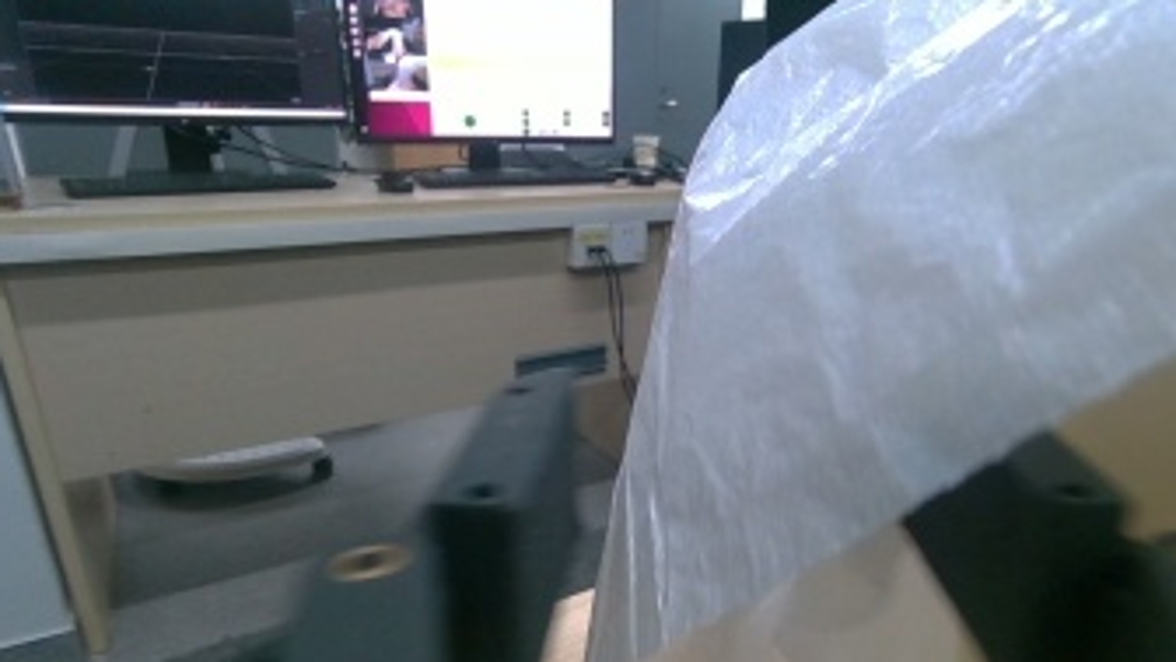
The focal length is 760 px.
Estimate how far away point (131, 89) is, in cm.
136.5
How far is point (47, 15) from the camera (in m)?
1.28
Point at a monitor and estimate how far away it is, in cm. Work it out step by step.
Position in the image: (477, 50)
Endpoints: (351, 66), (610, 66)
Size in the image = 610 - 351 = 259 px
Physical size ≈ 56.7 cm
Distance from the camera = focal length · physical size / size in the image = 760 · 56.7 / 259 = 166.4 cm
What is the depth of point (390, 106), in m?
1.58
